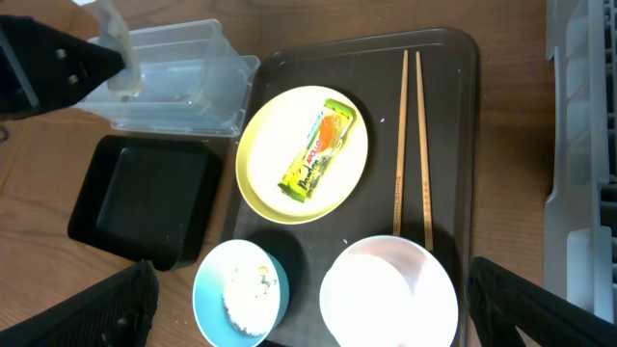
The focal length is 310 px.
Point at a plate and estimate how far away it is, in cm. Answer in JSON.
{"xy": [273, 141], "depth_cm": 44.1}
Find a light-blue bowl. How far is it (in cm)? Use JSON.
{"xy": [236, 253], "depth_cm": 38.8}
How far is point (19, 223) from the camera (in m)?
0.659
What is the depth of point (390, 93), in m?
0.389
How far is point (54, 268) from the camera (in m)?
0.571
